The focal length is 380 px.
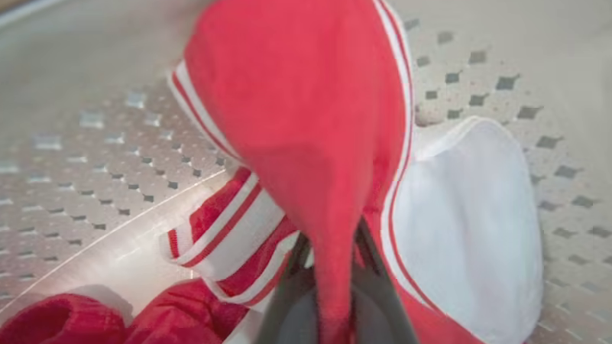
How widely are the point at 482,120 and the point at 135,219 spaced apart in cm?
15.7

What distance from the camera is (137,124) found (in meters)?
0.117

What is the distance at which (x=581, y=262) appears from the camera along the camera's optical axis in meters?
0.139

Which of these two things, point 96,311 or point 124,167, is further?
point 96,311

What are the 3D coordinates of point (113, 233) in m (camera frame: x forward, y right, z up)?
(0.172, -0.087, -0.028)

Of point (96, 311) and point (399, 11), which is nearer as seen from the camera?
point (399, 11)

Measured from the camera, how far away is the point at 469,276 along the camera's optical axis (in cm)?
15.6

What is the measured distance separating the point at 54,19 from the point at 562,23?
11.8 cm

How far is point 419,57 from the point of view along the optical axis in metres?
0.134

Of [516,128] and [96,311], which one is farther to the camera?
[96,311]

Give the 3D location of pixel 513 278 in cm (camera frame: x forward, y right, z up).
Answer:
(15.6, 9.1, -4.6)

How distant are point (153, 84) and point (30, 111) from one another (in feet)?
0.096

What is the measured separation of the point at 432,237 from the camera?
0.154 metres

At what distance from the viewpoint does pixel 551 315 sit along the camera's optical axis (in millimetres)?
160

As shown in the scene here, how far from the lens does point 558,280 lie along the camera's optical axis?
0.503ft

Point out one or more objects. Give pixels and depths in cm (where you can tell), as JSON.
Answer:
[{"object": "clothing", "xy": [294, 75]}, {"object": "basket", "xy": [65, 158], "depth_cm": 11.1}]

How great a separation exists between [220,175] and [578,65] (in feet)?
0.496

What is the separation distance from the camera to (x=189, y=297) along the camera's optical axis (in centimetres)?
17.3
